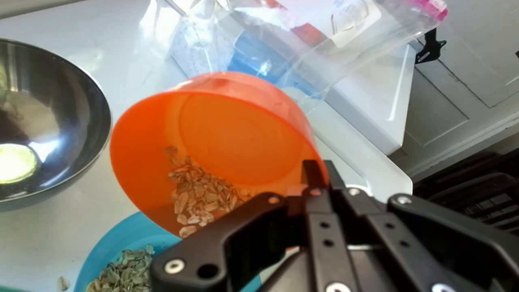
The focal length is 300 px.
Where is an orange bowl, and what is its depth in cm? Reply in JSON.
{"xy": [211, 145], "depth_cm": 19.5}
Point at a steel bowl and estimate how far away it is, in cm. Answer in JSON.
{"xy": [54, 110], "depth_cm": 22.5}
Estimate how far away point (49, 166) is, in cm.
21.9
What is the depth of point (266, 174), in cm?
20.0
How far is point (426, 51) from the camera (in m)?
0.94
